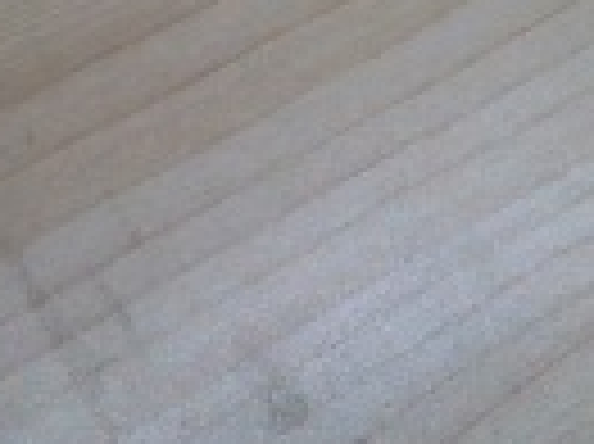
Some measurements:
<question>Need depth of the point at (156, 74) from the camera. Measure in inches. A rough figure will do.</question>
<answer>Close to 6 in.</answer>
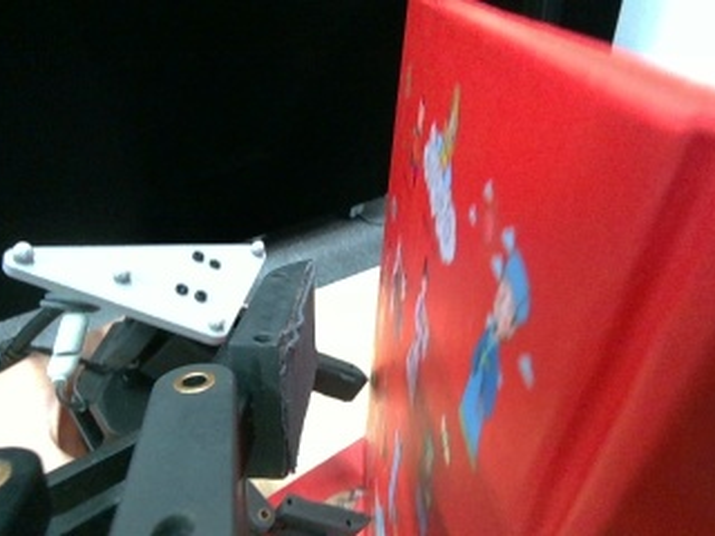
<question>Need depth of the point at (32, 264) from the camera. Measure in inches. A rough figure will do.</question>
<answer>Close to 6 in.</answer>
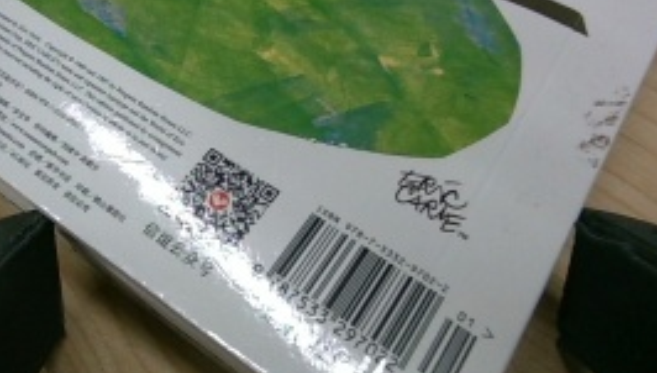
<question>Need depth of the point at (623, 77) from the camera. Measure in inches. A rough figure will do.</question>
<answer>Close to 4 in.</answer>
